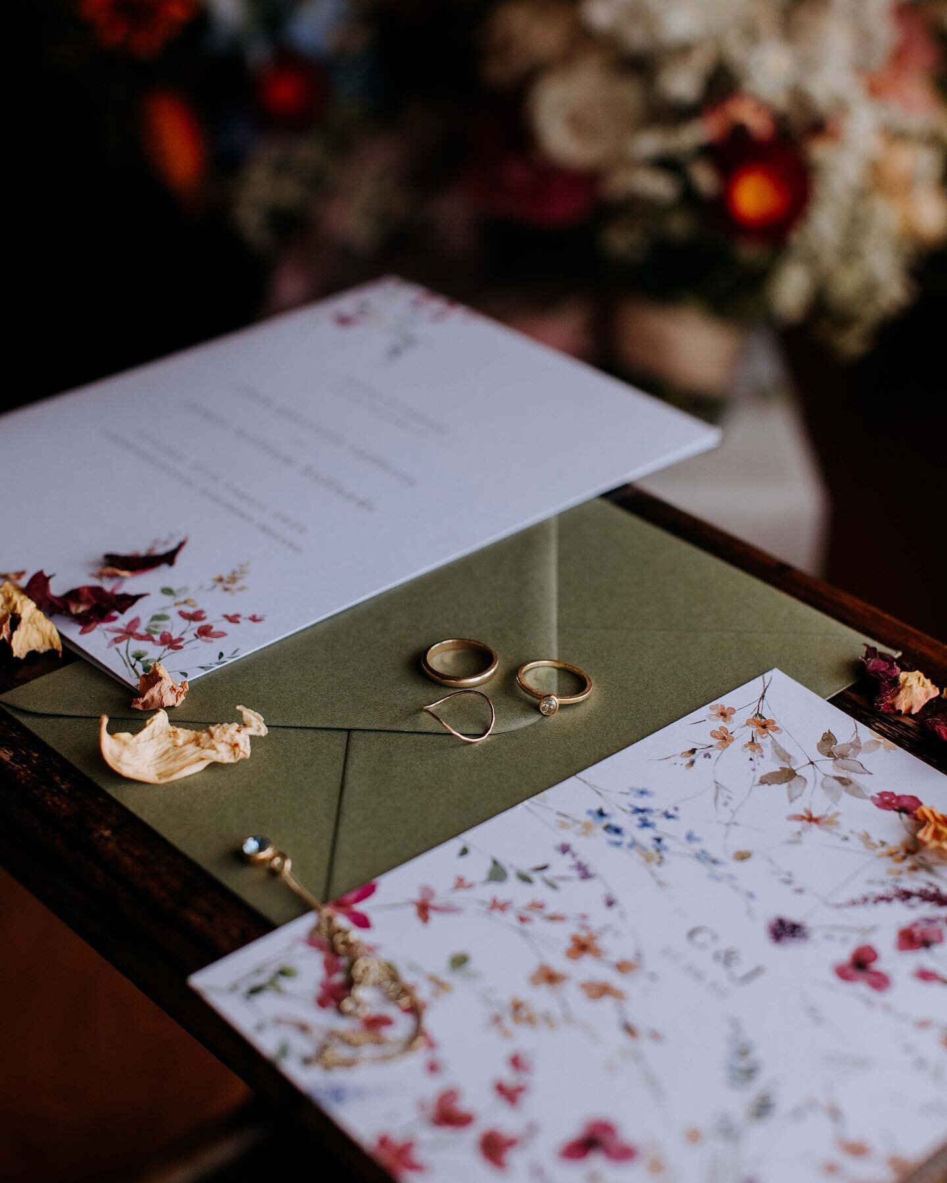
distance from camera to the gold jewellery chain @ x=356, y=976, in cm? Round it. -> I'd say 39cm.
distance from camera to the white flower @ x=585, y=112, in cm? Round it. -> I'd say 85cm.
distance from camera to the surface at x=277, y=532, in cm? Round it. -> I'd say 52cm.
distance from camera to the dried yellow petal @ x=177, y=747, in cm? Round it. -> I'd say 44cm.
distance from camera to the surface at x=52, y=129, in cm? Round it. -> I'd say 97cm.
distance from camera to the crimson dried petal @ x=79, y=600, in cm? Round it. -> I'd say 48cm.
